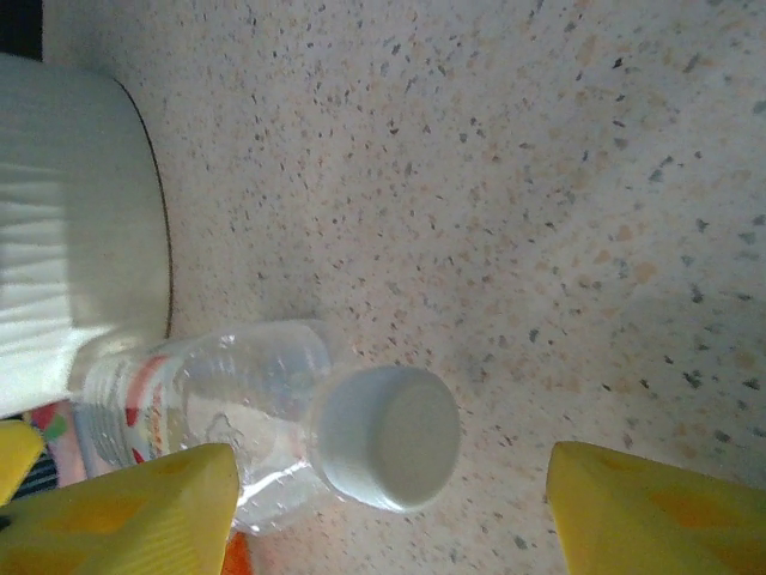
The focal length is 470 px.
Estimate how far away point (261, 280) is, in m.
0.208
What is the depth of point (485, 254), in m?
0.121
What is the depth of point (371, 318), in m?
0.158
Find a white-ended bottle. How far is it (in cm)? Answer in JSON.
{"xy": [317, 425], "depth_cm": 10.6}
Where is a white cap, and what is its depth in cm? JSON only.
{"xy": [387, 428], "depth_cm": 9.6}
